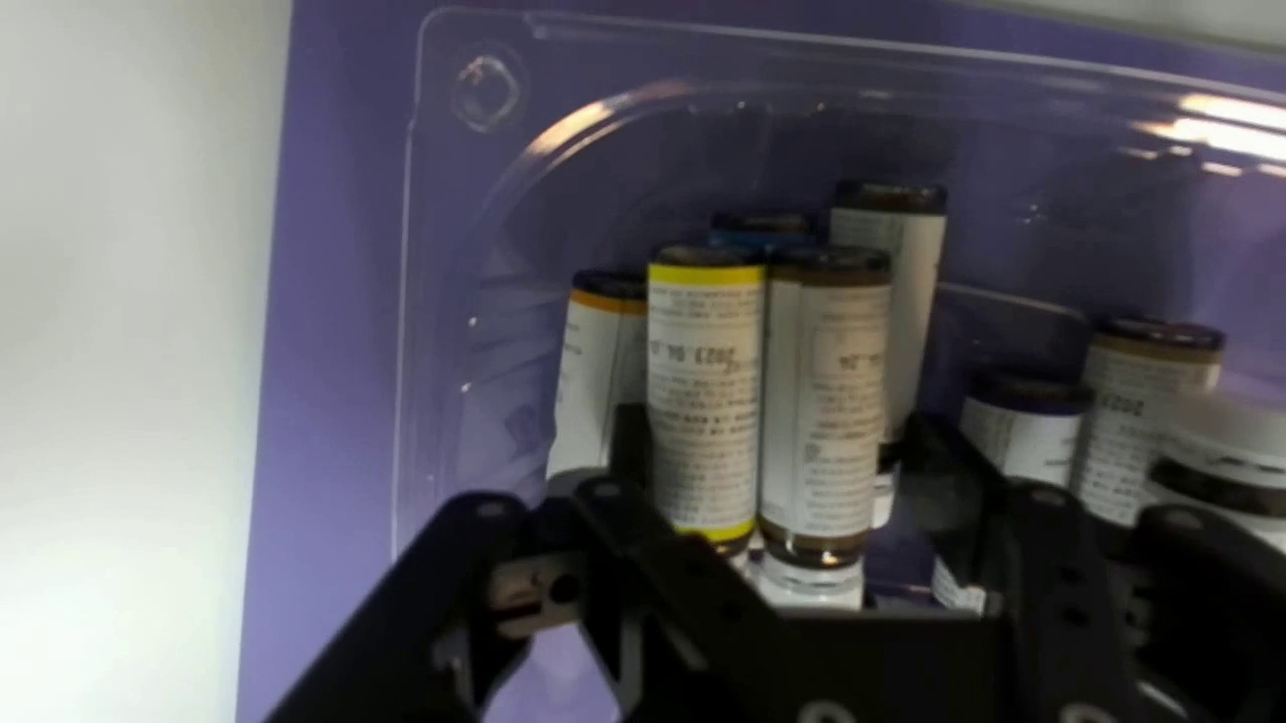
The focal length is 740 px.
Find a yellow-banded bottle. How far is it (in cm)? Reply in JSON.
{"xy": [703, 402], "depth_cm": 14.6}
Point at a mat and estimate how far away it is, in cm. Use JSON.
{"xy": [327, 302], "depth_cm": 20.3}
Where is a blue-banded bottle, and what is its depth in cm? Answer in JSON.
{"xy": [760, 239], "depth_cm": 15.8}
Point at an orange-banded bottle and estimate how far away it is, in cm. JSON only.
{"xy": [593, 382], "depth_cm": 16.8}
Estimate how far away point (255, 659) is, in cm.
23.3
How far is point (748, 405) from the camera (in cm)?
14.9
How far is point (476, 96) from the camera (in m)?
0.184
